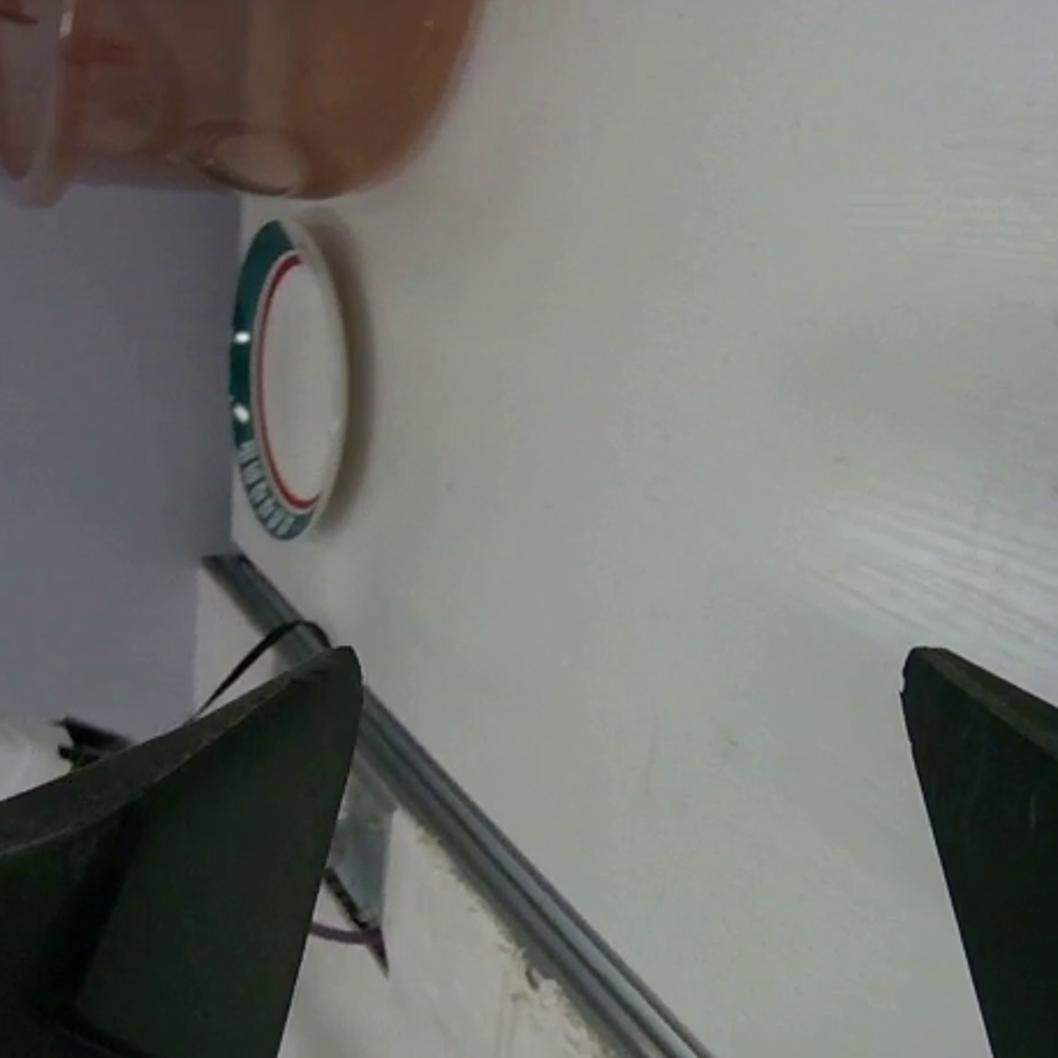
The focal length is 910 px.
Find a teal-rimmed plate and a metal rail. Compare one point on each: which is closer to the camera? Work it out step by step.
Teal-rimmed plate: pixel (285, 385), depth ≈ 59.5 cm
Metal rail: pixel (491, 836), depth ≈ 43.2 cm
Comparison: 43.2 < 59.5
Closer: metal rail
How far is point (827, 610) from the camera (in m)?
0.27
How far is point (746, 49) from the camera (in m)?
0.28
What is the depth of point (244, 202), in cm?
66.6
